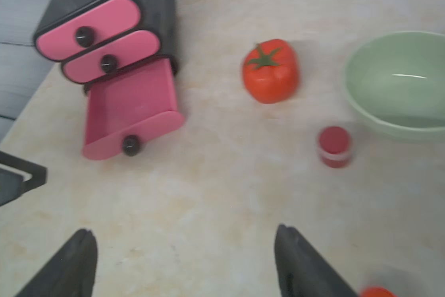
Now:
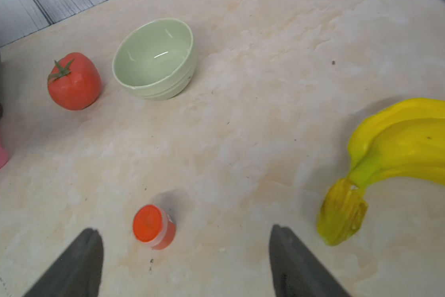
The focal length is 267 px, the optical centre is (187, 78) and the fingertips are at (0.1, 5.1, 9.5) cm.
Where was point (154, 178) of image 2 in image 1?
[369, 239]
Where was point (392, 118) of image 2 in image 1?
out of view
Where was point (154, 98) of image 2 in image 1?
[388, 135]
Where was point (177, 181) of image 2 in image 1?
[407, 259]
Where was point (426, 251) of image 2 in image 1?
out of view
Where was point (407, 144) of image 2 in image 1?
out of view
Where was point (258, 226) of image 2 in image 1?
out of view
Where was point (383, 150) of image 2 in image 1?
out of view
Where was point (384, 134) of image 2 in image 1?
out of view
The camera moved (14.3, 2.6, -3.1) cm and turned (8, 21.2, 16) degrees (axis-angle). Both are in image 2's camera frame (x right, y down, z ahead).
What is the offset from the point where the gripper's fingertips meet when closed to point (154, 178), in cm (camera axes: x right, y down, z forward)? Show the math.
Match in image 1: (369, 239)
Lens distortion: small
Corrected for the turn = (369, 239) rotated by (-8, -21.2, -16) degrees = (294, 218)
Parallax in x = 294 - 154 = 140 px
Pixels from centre = 294 - 187 = 107 px
Depth = (focal length * move right - pixels from centre * move ahead) / parallax = (267 * 14.3 - 107 * (-3.1)) / 140 = (3818.1 - (-331.7)) / 140 = 4149.8 / 140 = 29.6 cm
Right of the camera ~ -3.6 cm
Down from the camera ~ 10.3 cm
Offset = (right, down, depth) - fingertips = (-3.6, 10.3, 29.6) - (0.1, 5.1, 9.5) = (-3.7, 5.2, 20.1) cm
Would the fingertips close on that exact spot? no
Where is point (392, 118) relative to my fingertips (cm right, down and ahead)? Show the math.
Match in image 1: out of view, so can't triangulate
Depth by eye ~ 22.1 cm
Right of the camera ~ 17.1 cm
Down from the camera ~ 3.0 cm
Offset = (right, down, depth) - fingertips = (17.1, 3.0, 22.1) - (0.1, 5.1, 9.5) = (17.0, -2.1, 12.6) cm
Would the fingertips close on that exact spot? no
